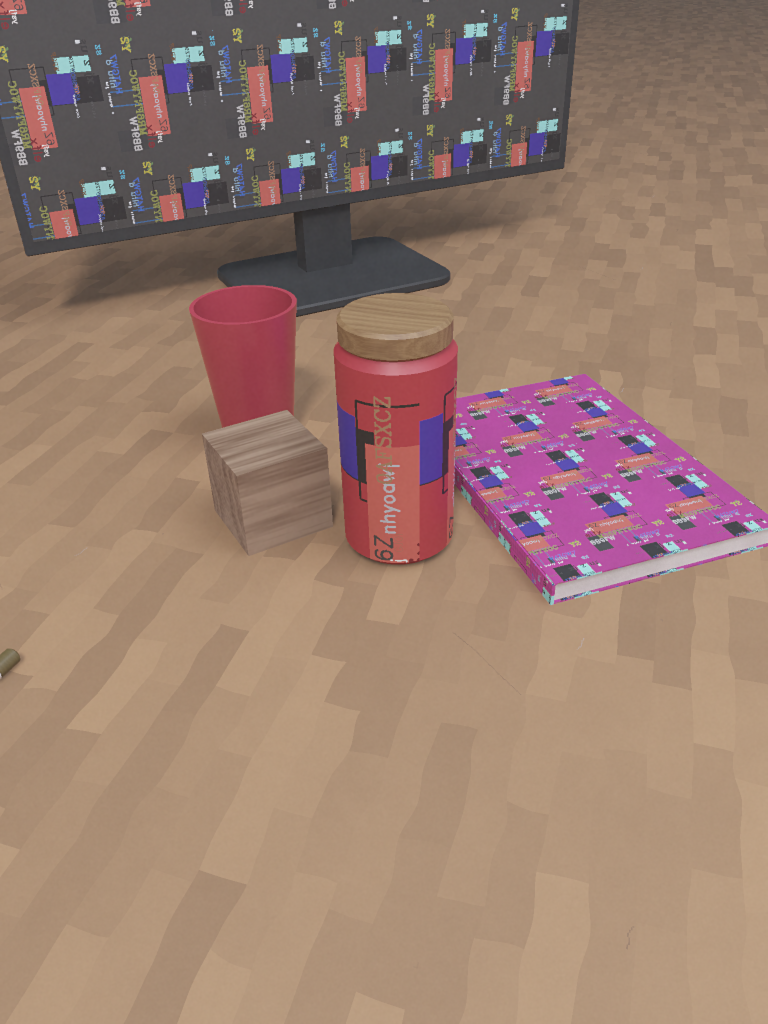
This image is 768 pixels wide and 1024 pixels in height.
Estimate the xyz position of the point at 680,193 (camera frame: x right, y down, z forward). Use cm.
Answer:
(41.3, -44.4, 116.6)

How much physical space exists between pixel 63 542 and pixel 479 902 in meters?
0.340

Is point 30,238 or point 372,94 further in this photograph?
point 372,94

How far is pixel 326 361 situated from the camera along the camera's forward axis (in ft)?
2.429

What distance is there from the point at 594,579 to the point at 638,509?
0.230 ft

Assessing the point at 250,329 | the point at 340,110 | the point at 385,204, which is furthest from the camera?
the point at 385,204

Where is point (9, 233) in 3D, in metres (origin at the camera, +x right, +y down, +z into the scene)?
(-0.487, -0.362, 1.090)

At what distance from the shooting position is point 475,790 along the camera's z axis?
368 millimetres

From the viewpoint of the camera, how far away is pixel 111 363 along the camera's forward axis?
0.748 metres

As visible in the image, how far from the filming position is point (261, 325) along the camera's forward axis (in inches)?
21.64

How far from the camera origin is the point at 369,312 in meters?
0.441

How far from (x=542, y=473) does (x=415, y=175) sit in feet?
1.594

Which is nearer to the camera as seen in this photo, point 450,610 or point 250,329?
point 450,610

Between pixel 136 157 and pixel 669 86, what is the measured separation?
1.599 metres

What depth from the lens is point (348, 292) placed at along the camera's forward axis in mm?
852

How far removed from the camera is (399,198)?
1183 millimetres

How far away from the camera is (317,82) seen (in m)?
0.801
